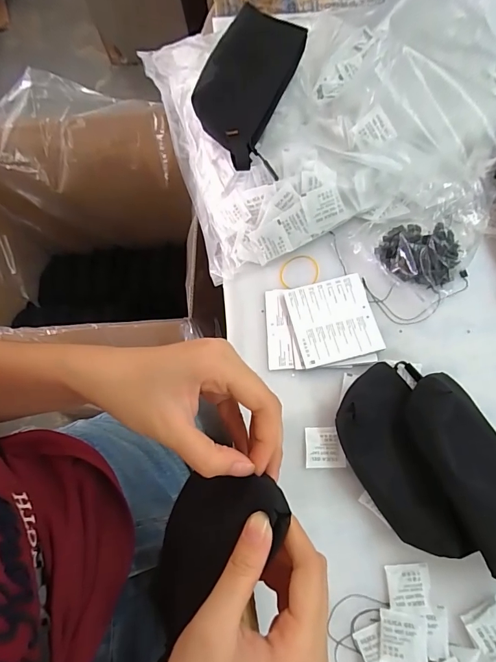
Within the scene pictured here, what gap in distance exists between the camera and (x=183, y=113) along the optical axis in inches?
22.03

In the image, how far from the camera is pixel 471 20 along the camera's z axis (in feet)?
1.922

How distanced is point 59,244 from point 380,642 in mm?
1208

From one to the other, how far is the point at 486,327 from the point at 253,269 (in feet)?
0.911

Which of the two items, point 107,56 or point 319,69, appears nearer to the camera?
point 319,69

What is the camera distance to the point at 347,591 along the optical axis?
314 mm

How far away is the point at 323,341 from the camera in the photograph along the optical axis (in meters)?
0.425

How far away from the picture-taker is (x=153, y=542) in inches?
12.01

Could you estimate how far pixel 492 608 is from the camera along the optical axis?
289 millimetres

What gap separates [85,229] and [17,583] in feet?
3.376

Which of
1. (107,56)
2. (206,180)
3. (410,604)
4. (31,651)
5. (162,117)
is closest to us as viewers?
(31,651)

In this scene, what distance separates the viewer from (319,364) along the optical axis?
0.410 m

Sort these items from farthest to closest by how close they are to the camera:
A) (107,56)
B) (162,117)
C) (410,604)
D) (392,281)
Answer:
(107,56) > (162,117) > (392,281) > (410,604)

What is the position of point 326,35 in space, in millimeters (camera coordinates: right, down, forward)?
(106, -374, 554)

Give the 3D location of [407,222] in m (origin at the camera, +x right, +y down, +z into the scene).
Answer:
(0.196, -0.126, 0.476)

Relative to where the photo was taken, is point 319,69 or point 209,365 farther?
point 319,69

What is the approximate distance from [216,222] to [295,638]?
431 mm

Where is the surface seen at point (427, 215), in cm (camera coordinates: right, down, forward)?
(22.1, -13.5, 47.7)

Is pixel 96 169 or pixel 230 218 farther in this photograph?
pixel 96 169

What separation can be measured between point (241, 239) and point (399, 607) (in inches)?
16.43

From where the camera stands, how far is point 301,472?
14.43 inches

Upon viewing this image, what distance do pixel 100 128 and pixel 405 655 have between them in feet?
3.380

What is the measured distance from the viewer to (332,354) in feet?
1.359
